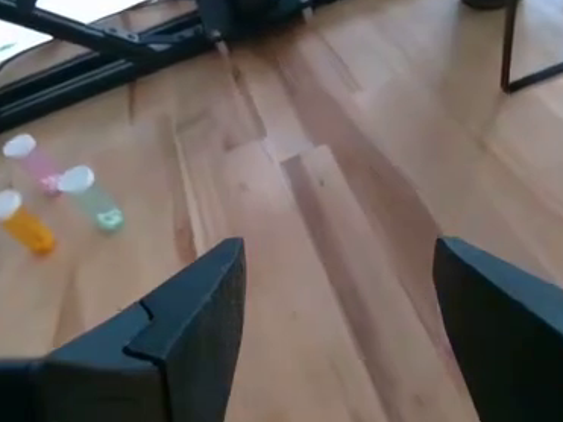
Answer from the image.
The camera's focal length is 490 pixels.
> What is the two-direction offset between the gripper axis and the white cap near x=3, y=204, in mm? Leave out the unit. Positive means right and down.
[-250, 106]
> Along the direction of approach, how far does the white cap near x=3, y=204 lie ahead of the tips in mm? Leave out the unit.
262
